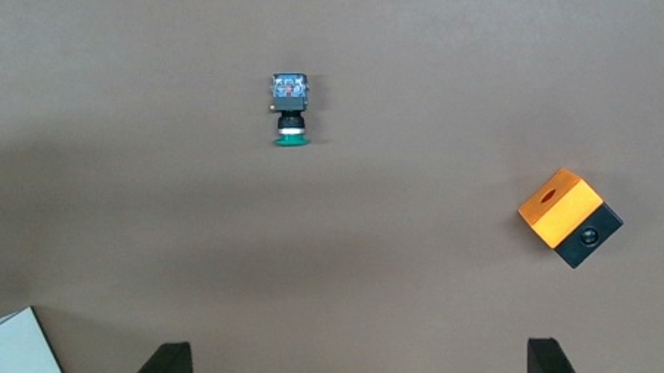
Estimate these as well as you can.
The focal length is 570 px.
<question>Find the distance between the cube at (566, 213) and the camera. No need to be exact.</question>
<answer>0.57 m</answer>
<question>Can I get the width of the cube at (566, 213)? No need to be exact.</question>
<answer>0.08 m</answer>
